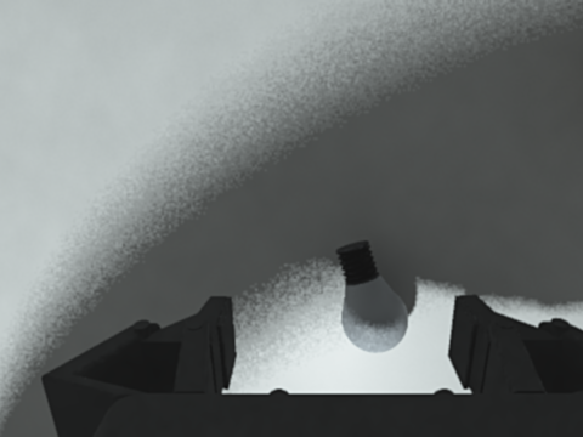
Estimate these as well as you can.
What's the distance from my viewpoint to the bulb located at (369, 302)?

6.2 inches.

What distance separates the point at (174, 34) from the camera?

7.5 inches.

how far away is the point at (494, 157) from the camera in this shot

6.2 inches.

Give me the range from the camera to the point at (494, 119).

6.2 inches.

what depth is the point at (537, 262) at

6.3 inches.

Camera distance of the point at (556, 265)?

6.2 inches.

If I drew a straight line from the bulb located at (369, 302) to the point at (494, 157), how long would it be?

2.8 inches.

